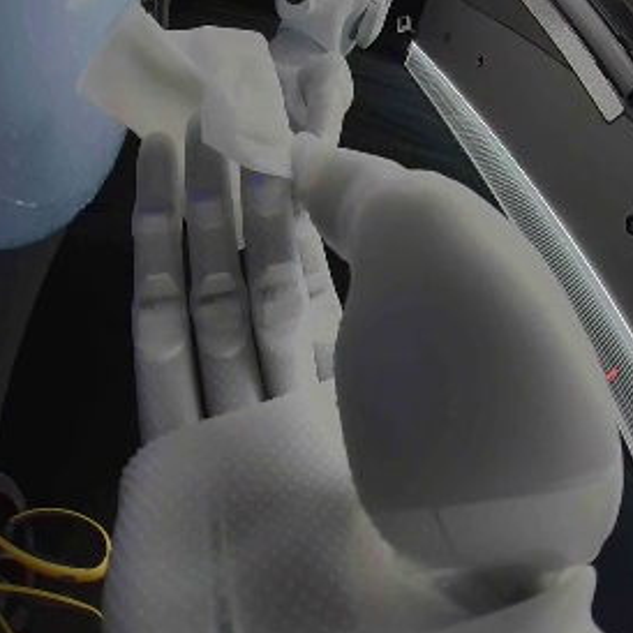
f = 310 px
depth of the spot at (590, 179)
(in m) Approx. 0.975 metres.
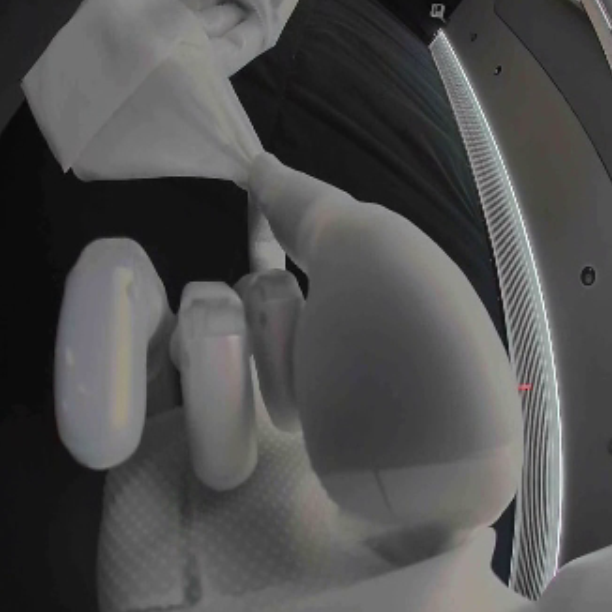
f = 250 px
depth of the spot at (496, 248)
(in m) Approx. 1.217 metres.
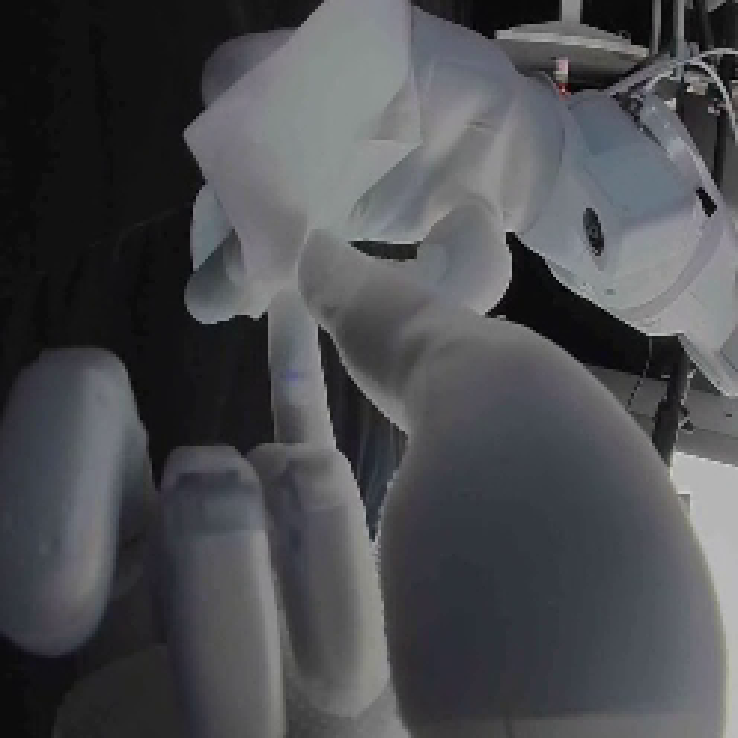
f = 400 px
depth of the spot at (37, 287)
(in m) Approx. 0.414 metres.
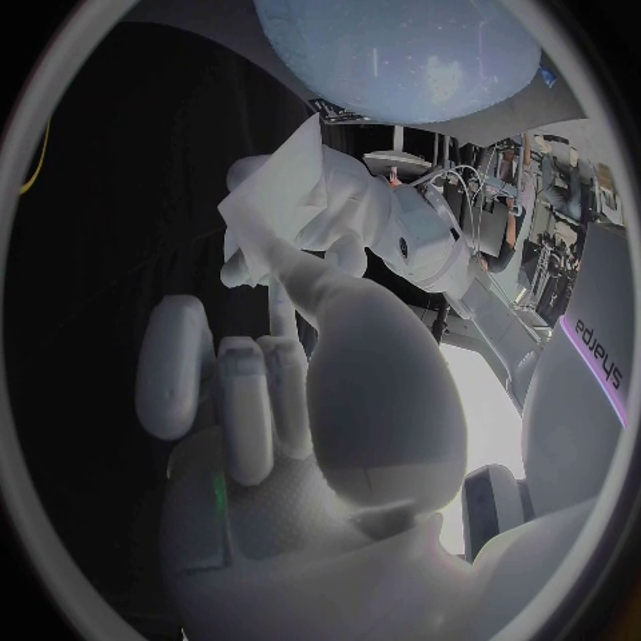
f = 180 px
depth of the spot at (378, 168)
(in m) Approx. 1.520 metres.
